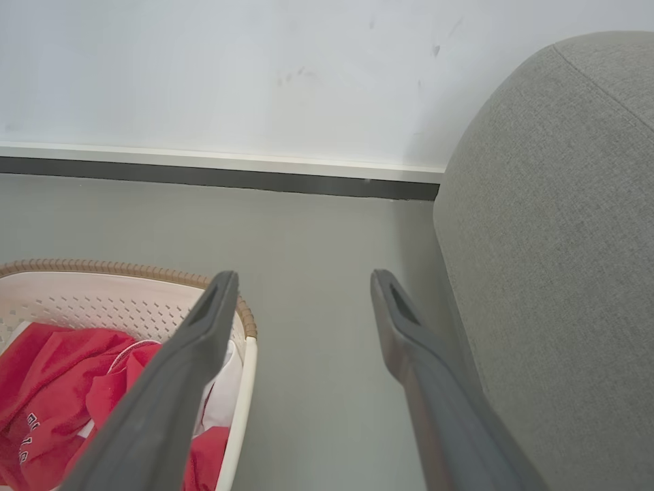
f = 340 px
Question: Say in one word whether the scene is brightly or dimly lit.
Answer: Brightly

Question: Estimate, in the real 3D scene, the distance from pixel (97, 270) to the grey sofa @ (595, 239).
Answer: 42.8 cm.

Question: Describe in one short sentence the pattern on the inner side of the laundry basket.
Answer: It is dotted with rows of small holes.

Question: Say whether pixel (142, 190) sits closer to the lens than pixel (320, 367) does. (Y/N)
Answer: N.

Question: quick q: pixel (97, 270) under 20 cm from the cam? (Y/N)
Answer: N.

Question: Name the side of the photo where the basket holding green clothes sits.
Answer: Left, but the clothes are mainly red.

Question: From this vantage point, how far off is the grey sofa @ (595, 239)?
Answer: 22.7 cm.

